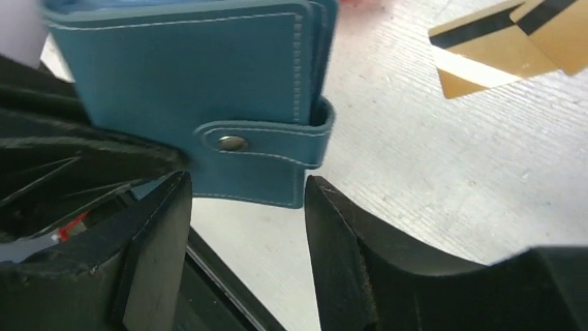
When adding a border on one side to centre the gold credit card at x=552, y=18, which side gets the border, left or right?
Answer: right
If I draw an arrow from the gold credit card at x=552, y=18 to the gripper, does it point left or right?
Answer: left
